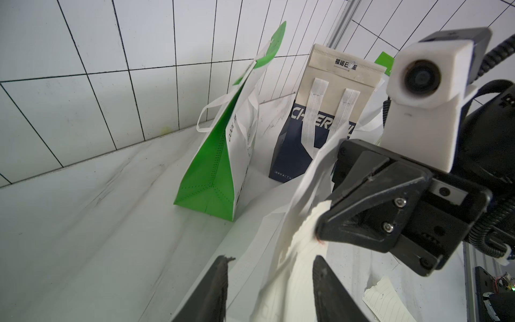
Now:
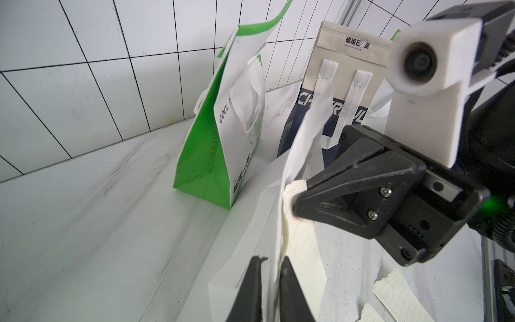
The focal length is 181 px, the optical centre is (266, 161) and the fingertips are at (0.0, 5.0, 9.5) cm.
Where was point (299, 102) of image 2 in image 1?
[292, 116]
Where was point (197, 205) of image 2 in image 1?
[191, 216]
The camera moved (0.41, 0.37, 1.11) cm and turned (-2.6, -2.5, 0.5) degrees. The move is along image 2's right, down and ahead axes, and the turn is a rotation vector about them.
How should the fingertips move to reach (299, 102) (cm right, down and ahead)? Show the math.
Same point in image 1: (292, 116)
Lens distortion: small
Corrected for the turn = (292, 116) rotated by (2.6, 2.5, -0.5) degrees = (300, 107)
Shift in y = 107 - 102 = 5 px, too small to triangulate
Estimated depth: about 30.9 cm
Right of the camera: about 5.7 cm
Down from the camera: about -9.5 cm
From the fingertips = (right, down, depth) - fingertips = (5.7, -9.5, 30.9) - (0.0, 5.0, 9.5) = (5.7, -14.5, 21.4) cm
Is that point where the fingertips would close? no
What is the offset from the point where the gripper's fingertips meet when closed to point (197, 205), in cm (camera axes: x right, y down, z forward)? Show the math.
Same point in image 1: (191, 216)
Lens distortion: small
Corrected for the turn = (191, 216) rotated by (2.6, 2.5, -0.5) degrees = (201, 207)
Shift in x = 201 - 197 = 4 px, too small to triangulate
Estimated depth: about 31.3 cm
Right of the camera: about -12.0 cm
Down from the camera: about 7.2 cm
From the fingertips = (right, down, depth) - fingertips = (-12.0, 7.2, 31.3) - (0.0, 5.0, 9.5) = (-12.0, 2.2, 21.8) cm
Is that point where the fingertips would close? no
